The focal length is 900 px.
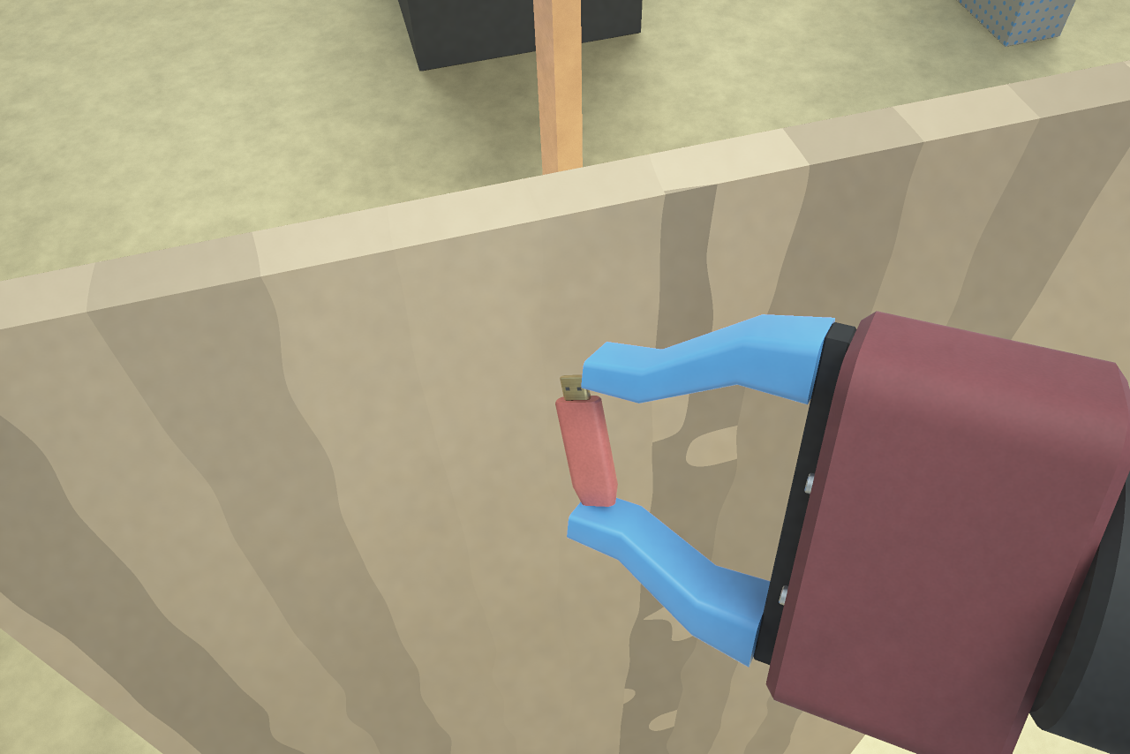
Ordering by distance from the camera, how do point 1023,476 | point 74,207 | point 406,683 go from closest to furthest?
point 1023,476 → point 406,683 → point 74,207

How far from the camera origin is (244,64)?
212.8cm

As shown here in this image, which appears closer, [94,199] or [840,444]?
[840,444]

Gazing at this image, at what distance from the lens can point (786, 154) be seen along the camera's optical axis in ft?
0.944

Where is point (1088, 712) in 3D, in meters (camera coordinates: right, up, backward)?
(0.111, -0.071, -0.191)

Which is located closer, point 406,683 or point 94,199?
point 406,683

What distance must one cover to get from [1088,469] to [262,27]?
2.384 metres

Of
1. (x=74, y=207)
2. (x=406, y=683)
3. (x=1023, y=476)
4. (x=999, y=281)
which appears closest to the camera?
(x=1023, y=476)

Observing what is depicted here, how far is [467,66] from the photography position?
210.2 cm

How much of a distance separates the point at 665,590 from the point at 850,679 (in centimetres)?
5.5

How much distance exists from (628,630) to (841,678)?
0.327 metres

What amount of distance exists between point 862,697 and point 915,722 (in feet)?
0.044

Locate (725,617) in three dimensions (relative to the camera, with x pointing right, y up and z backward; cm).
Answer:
(4.4, -6.6, -24.9)

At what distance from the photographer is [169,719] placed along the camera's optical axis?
46.6cm

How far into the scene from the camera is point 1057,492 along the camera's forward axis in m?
0.187

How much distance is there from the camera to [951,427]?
191 millimetres

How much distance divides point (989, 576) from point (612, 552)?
10.0 centimetres

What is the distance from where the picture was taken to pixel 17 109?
6.691 feet

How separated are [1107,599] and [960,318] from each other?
0.212 metres

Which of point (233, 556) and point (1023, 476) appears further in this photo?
point (233, 556)

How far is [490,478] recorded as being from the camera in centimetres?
37.4

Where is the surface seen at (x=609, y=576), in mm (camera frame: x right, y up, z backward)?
(24, -105, -477)

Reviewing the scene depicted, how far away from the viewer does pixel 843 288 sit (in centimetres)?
33.8
